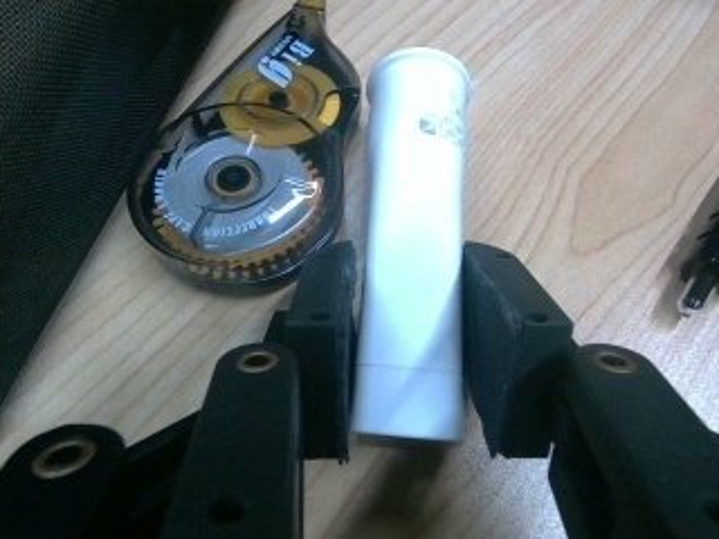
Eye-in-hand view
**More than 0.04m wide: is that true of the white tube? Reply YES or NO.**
NO

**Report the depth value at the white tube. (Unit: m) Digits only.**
0.088

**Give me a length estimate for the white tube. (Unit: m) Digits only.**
0.076

